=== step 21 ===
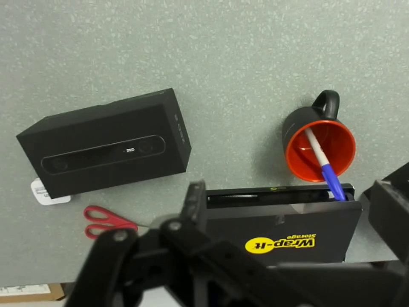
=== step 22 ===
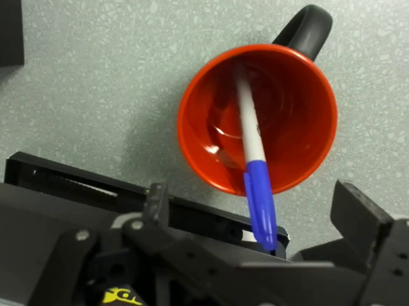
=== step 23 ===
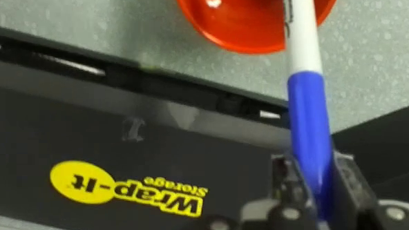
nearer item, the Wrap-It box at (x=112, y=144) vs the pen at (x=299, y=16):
The pen.
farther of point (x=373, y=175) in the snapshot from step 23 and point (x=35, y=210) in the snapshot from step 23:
Point (x=35, y=210) in the snapshot from step 23.
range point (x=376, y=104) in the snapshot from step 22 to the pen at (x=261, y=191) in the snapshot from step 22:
14.5 centimeters.
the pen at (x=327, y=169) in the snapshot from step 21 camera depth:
39.9 centimeters.
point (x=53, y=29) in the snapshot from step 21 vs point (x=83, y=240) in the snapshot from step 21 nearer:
Point (x=53, y=29) in the snapshot from step 21.
